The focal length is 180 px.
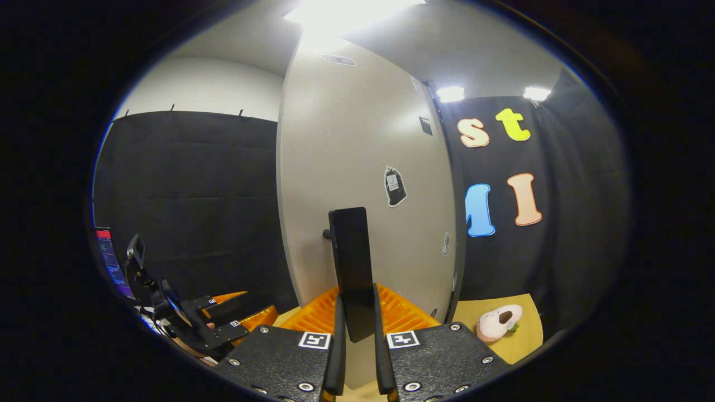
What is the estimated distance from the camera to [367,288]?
5.10 inches

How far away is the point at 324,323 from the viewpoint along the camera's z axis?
3.37 inches

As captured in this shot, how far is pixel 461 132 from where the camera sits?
78.6 centimetres

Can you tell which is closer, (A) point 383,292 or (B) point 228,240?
(A) point 383,292

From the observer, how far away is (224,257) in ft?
2.205

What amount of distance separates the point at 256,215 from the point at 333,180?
884 millimetres

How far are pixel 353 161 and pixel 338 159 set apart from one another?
0.059 ft

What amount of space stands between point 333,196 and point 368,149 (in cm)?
7.6

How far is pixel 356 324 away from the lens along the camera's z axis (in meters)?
0.118

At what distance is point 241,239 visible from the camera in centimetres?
76.4

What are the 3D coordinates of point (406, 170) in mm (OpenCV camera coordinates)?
(65, -55, 233)

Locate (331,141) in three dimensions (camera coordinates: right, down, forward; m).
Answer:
(-0.025, -0.067, 0.155)

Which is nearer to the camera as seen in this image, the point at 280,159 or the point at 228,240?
the point at 280,159

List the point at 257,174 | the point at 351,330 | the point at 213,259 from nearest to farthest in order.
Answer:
1. the point at 351,330
2. the point at 213,259
3. the point at 257,174

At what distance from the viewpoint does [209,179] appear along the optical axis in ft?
2.162

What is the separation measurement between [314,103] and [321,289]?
194 mm

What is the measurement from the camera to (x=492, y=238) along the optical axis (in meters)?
0.664

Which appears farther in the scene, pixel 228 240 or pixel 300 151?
pixel 228 240

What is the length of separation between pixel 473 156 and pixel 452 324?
3.087 ft

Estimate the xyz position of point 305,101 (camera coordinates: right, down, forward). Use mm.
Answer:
(-50, -111, 137)

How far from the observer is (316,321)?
0.086 meters

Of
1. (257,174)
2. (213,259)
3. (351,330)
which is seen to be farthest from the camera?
(257,174)

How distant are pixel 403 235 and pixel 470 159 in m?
0.808
